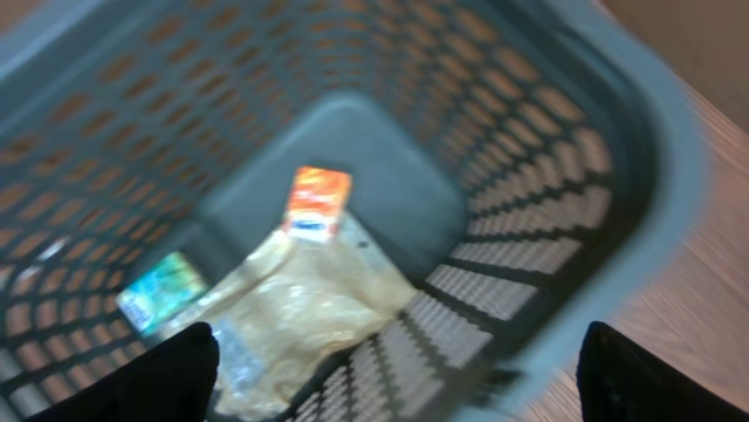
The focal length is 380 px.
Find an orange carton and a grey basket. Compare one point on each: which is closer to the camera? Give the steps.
Orange carton: pixel (321, 188), depth ≈ 39.6 cm
Grey basket: pixel (500, 117), depth ≈ 28.0 cm
Compare the depths: 28.0 < 39.6
Closer to the camera: grey basket
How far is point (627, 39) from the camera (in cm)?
18.4
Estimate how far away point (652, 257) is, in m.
0.170
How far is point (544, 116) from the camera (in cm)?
24.2
